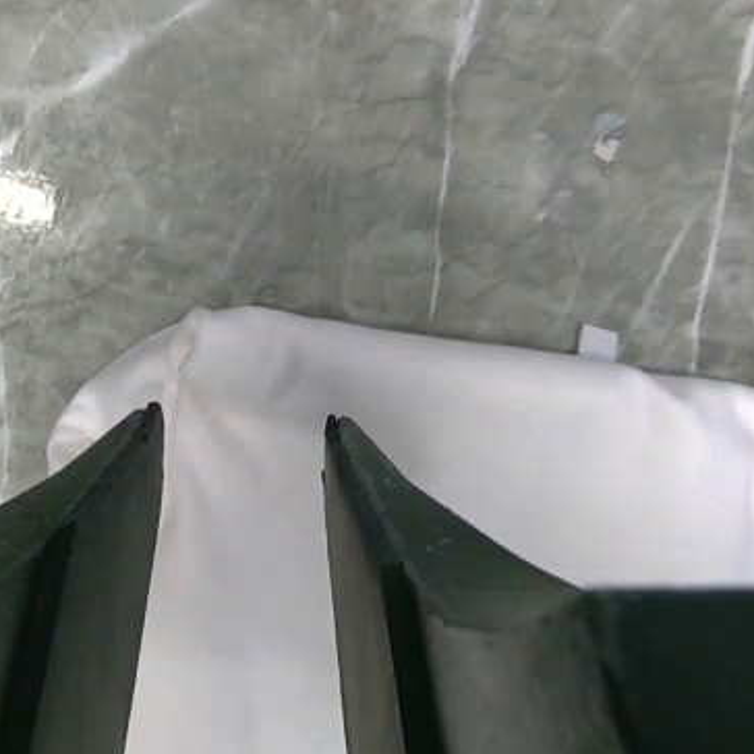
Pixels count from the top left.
[request] From the fingertips, how far forward (along the gripper axis) is the cloth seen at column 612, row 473?
[reply] About 4.4 cm along the axis.
[request] lateral offset of the cloth from the gripper fingers?
[reply] That's 10.8 cm right.
